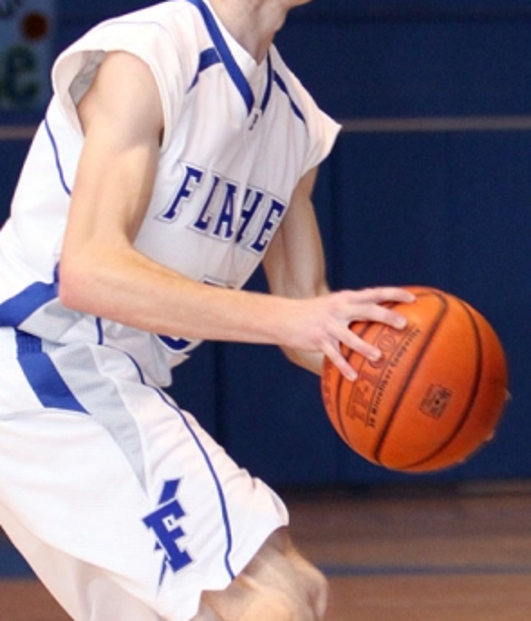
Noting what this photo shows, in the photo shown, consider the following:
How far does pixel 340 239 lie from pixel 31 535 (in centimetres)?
1089

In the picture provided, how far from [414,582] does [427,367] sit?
5.99 m

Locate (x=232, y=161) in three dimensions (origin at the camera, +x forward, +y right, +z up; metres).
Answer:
(3.71, -0.06, 0.25)

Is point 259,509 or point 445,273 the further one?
point 445,273

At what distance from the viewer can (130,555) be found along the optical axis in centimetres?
348

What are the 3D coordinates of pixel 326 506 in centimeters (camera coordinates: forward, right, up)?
(1384, 38, -125)

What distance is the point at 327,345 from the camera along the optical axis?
329 centimetres

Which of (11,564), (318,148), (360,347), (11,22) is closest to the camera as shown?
(360,347)

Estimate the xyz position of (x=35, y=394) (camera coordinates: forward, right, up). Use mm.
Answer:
(3630, -384, -140)

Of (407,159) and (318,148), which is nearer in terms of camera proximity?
(318,148)

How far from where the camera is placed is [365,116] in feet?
48.1

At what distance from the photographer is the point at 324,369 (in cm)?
358

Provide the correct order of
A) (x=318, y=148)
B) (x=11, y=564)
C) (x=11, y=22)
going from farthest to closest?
(x=11, y=22), (x=11, y=564), (x=318, y=148)

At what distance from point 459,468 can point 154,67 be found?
36.0 feet

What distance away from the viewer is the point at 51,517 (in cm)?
358

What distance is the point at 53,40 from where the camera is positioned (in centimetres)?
1437

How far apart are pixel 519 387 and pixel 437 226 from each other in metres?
1.21

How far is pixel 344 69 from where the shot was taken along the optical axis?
14.6 meters

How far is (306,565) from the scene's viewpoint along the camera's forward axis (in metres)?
3.59

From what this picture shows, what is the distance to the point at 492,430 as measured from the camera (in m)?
3.63

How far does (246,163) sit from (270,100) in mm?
142

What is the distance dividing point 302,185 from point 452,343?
2.05ft

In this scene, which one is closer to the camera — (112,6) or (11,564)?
(11,564)
